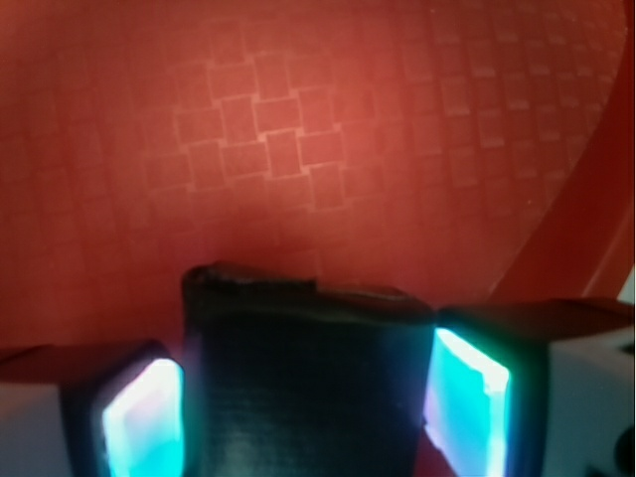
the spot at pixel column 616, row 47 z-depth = 10 cm.
